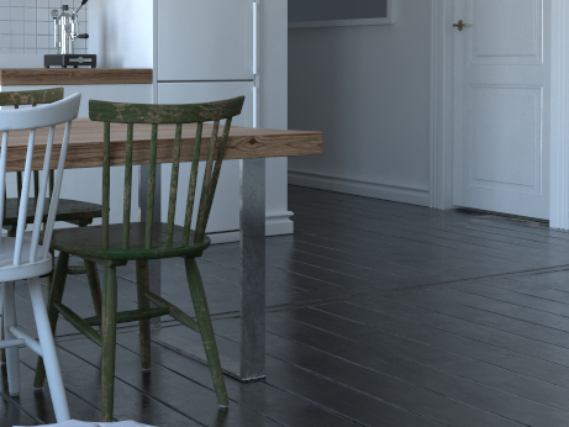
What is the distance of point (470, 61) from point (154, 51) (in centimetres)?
231

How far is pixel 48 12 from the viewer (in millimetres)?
5532

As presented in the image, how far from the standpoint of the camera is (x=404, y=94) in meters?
7.07

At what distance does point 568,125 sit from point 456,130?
90cm

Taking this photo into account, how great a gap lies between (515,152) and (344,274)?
2.09m

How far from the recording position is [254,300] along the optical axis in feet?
10.5

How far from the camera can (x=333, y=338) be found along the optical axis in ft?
12.2

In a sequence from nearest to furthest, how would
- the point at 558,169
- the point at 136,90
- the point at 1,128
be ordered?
1. the point at 1,128
2. the point at 136,90
3. the point at 558,169

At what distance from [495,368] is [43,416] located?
137 cm

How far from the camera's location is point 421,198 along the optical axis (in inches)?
276

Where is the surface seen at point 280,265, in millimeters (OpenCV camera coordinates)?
(-21, 229, 4940)

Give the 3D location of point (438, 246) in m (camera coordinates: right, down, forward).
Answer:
(0.75, 0.15, 5.55)

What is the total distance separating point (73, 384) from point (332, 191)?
4.70 metres

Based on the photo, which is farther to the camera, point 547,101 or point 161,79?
point 547,101

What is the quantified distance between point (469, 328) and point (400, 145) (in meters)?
3.36

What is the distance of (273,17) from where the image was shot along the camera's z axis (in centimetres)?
563

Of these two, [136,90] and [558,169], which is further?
[558,169]

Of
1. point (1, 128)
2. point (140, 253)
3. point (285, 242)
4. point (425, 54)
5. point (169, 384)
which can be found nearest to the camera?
point (1, 128)

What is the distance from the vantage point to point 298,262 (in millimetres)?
5038

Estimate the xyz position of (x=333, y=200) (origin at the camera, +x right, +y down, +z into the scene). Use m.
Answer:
(0.32, -0.09, 7.21)

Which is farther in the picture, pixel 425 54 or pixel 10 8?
pixel 425 54

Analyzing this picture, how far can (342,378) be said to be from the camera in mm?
3265

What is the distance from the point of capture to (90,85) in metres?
4.98
